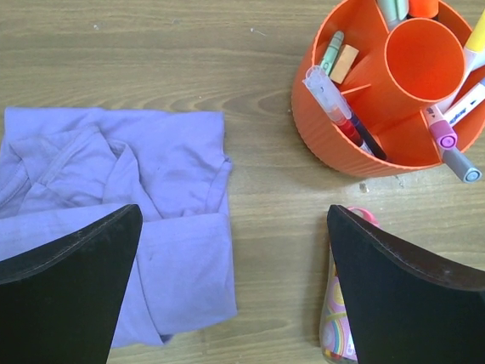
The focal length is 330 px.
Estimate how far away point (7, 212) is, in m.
0.271
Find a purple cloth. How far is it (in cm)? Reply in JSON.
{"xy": [70, 166], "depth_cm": 28.1}
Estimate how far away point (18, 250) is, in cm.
26.1
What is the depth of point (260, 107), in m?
0.336
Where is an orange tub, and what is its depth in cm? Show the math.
Position in the image: (386, 89)
Edge pixels: (301, 64), (442, 99)
Apparent size = sqrt((442 - 301)^2 + (99 - 64)^2) = 145 px
Physical size: about 10.9 cm
Depth = focal length * physical size / apparent size = 330 * 10.9 / 145 = 24.8 cm
